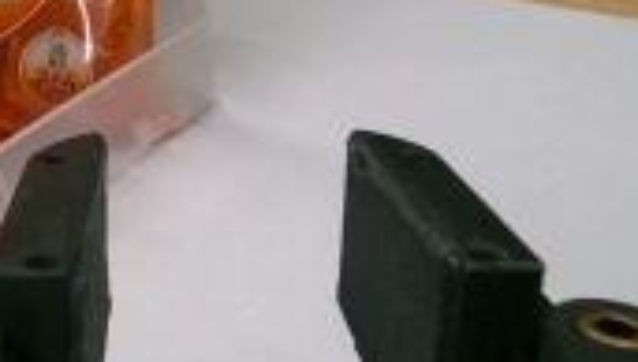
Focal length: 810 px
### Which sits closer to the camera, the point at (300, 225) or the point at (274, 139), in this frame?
the point at (300, 225)

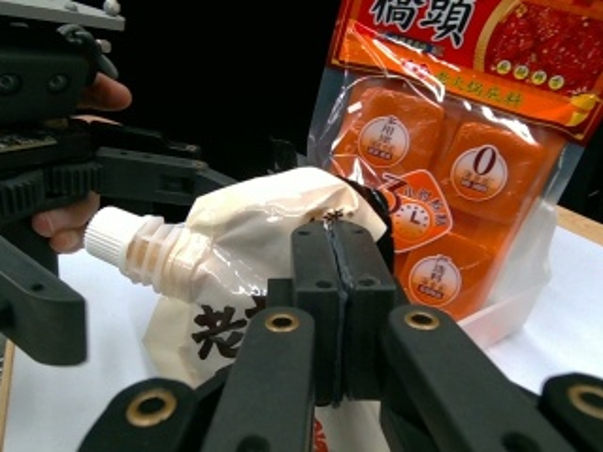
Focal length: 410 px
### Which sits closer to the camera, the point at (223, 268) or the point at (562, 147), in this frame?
the point at (223, 268)

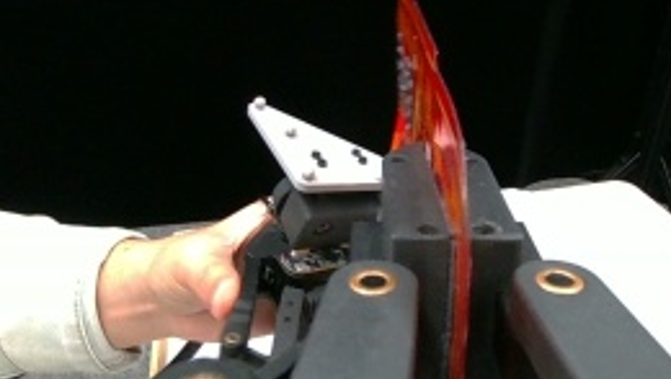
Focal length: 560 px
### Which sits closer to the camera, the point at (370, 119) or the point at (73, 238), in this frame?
the point at (73, 238)

